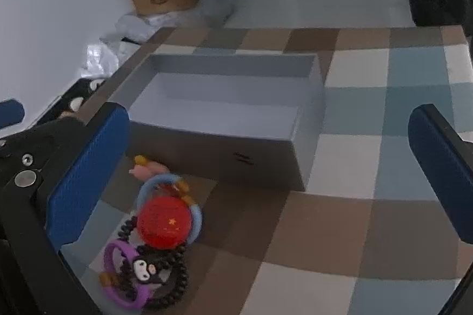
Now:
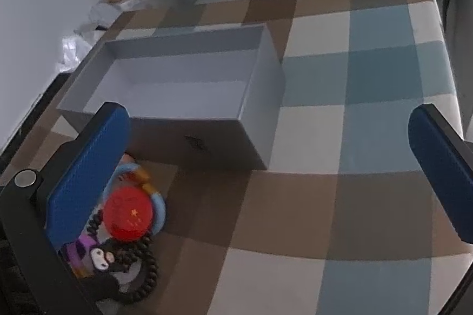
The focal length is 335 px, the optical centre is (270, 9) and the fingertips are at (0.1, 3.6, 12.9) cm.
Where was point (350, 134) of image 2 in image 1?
[385, 162]
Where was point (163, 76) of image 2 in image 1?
[206, 93]
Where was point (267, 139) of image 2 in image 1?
[308, 162]
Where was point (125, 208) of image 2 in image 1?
[163, 217]
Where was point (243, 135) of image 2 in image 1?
[292, 156]
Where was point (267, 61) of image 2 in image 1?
[315, 89]
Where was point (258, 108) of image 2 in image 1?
[306, 132]
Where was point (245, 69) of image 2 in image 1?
[295, 95]
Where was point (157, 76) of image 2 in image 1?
[199, 93]
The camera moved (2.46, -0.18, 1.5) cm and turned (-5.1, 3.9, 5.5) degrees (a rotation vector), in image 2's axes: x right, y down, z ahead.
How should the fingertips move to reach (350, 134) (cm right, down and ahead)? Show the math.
In image 1: (385, 162)
Lens distortion: too large to triangulate
Depth by eye ≈ 22.5 cm
Right of the camera ≈ 5.8 cm
Down from the camera ≈ 9.1 cm
From the fingertips = (right, down, depth) - fingertips = (5.8, 9.1, 22.5) - (0.1, 3.6, 12.9) = (5.7, 5.5, 9.6) cm
Would closing now pinch that exact spot? no
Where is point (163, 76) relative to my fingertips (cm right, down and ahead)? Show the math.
In image 1: (206, 93)
Lens distortion: too large to triangulate
Depth by eye ≈ 31.9 cm
Right of the camera ≈ -10.8 cm
Down from the camera ≈ 6.8 cm
From the fingertips = (right, down, depth) - fingertips = (-10.8, 6.8, 31.9) - (0.1, 3.6, 12.9) = (-10.9, 3.2, 19.0) cm
Would closing now pinch that exact spot? no
